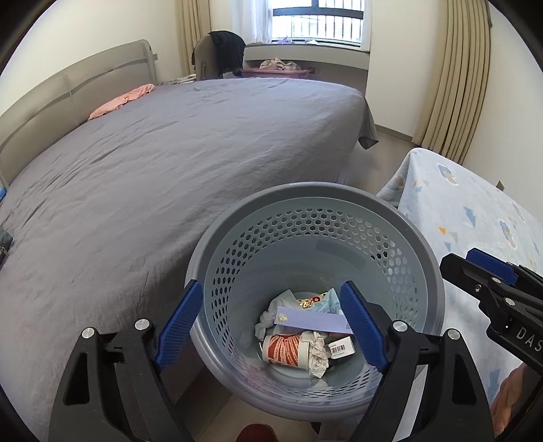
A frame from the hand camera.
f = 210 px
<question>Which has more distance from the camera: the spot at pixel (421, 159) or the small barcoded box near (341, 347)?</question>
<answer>the spot at pixel (421, 159)</answer>
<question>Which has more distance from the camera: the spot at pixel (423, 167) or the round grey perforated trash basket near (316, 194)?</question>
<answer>the spot at pixel (423, 167)</answer>
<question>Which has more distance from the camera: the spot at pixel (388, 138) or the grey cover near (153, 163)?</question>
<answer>the spot at pixel (388, 138)</answer>
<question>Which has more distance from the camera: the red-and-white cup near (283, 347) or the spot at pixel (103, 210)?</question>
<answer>the red-and-white cup near (283, 347)</answer>
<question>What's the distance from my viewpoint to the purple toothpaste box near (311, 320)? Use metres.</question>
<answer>0.316 m</answer>
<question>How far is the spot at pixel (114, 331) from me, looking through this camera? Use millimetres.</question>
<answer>151 mm</answer>
